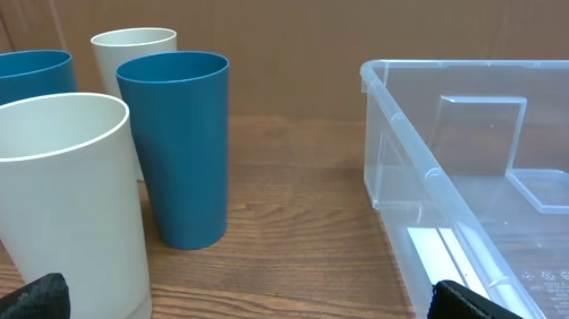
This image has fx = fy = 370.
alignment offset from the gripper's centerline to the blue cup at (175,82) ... left: 5.4 centimeters, then up: 1.1 centimeters
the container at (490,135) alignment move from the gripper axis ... right: 26.6 centimeters, then down: 8.1 centimeters
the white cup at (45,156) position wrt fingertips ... left: 9.5 centimeters, then up: 0.1 centimeters, then forward: 8.1 centimeters
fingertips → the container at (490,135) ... 41.9 centimeters
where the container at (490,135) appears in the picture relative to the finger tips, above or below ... above
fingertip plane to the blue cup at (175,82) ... 18.2 centimeters
